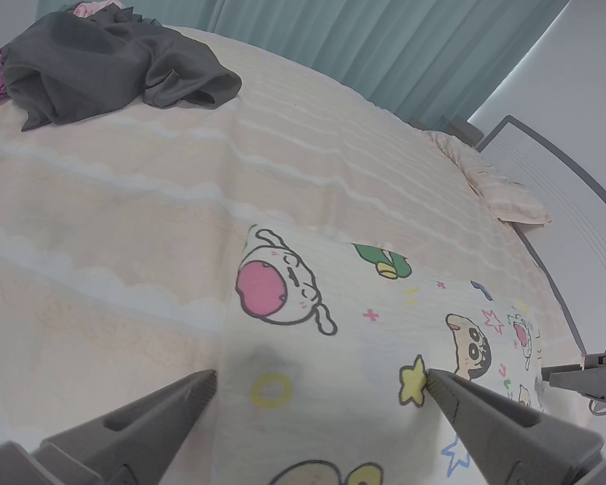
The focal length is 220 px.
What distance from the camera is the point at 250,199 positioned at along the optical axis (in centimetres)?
16.3

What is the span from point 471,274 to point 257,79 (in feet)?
1.729

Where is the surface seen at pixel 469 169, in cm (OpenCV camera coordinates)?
(68.0, -32.2, 77.3)

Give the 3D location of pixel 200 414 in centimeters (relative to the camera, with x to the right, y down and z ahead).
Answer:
(-4.0, 6.3, 6.6)

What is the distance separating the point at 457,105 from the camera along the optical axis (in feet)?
4.178

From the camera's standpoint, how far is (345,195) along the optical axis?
0.737 feet

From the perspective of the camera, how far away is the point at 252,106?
0.290 meters

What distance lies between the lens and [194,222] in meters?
0.129

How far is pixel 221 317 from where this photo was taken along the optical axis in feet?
0.332

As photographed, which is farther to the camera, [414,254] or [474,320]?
[414,254]

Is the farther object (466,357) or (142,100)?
(142,100)

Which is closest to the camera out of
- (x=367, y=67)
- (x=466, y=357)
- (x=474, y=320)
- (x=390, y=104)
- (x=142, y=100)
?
(x=466, y=357)

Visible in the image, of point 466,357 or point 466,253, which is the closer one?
point 466,357

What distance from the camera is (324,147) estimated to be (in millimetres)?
290

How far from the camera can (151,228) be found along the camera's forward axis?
0.378 feet

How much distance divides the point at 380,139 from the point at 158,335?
0.543 m

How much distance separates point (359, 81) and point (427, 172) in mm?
1077

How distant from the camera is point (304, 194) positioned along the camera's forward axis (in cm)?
19.6

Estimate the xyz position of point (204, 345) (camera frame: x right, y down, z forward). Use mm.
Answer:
(-45, 45, 89)

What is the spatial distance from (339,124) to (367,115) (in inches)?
13.06

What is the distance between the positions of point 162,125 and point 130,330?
19.1 centimetres

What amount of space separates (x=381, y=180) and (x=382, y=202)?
0.201 ft

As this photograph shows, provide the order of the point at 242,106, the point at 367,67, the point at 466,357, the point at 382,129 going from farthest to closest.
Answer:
the point at 367,67 → the point at 382,129 → the point at 242,106 → the point at 466,357
